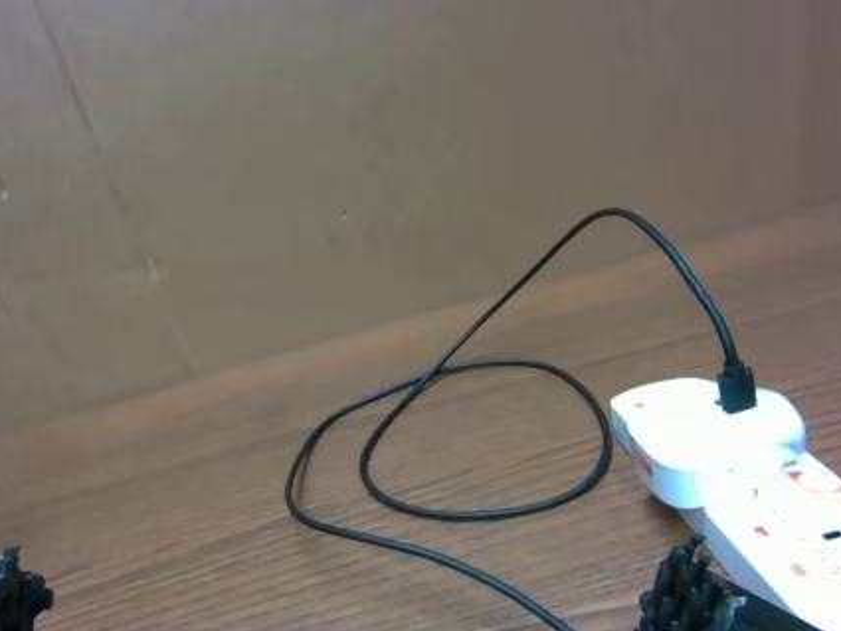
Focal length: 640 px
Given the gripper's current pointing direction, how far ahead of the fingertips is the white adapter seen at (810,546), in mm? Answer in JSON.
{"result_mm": 129}
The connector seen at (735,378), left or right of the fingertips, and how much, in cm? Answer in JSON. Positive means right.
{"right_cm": 17.9}
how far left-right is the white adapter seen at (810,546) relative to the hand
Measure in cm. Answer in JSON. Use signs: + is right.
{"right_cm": 18.7}
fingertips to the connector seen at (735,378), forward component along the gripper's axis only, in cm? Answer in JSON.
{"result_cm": 19.0}
